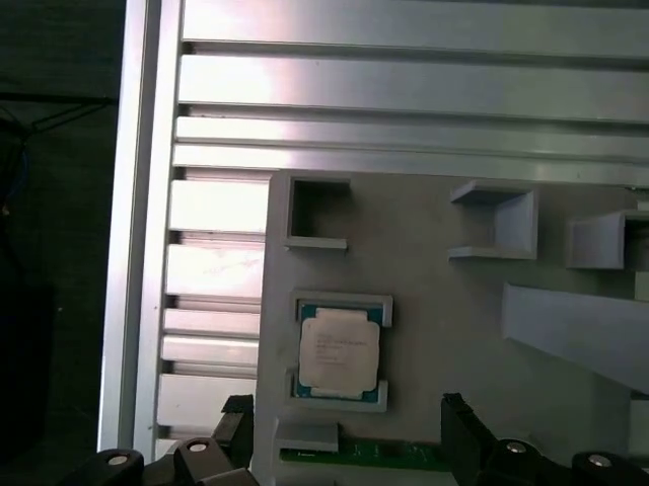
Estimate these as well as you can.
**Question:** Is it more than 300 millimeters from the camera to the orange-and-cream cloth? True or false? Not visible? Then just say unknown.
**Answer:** unknown

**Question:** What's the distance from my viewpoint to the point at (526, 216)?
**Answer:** ~199 millimeters

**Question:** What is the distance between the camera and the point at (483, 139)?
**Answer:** ~246 millimeters

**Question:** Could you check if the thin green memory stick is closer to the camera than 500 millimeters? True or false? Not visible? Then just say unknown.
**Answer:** True

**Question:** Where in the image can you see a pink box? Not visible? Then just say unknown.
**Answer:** unknown

